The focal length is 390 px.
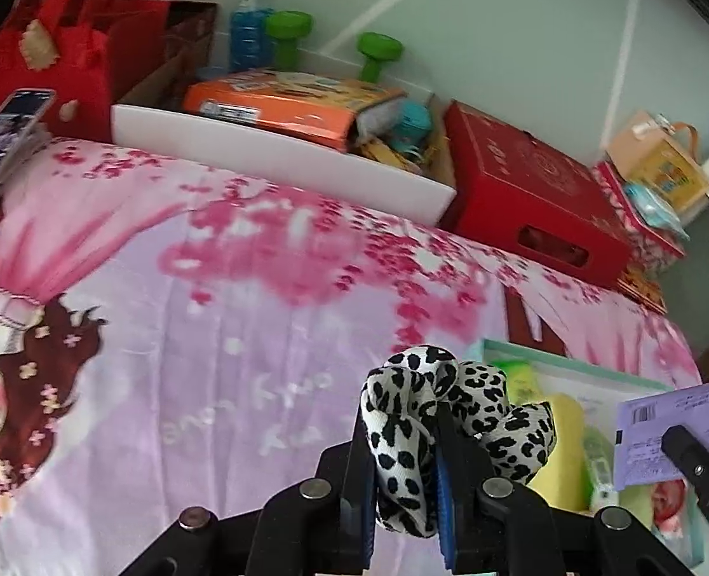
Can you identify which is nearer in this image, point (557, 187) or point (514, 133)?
point (557, 187)

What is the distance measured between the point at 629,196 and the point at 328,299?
0.620 m

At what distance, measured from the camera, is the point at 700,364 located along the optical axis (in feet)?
4.094

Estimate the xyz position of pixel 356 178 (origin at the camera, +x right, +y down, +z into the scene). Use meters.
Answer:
(0.000, -0.119, 0.417)

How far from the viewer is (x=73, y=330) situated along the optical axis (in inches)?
9.16

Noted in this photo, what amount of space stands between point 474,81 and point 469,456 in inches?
27.11

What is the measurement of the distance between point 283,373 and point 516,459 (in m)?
0.201

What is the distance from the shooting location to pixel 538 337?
376 millimetres

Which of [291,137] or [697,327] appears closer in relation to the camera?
[291,137]

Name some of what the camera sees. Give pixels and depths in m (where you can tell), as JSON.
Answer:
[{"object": "red bag", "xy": [52, 49]}, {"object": "black-and-white leopard-print scrunchie", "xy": [439, 405], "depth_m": 0.107}]

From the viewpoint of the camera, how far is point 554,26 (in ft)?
1.635

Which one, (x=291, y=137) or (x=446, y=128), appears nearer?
(x=291, y=137)

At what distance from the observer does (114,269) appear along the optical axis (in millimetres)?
274

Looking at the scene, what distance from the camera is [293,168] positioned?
0.408 m

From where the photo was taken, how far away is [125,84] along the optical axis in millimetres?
361

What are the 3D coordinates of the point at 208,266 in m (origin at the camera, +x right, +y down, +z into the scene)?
(-0.120, -0.018, 0.305)

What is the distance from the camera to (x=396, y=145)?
54.8 cm

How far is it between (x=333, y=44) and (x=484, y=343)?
55.2 centimetres
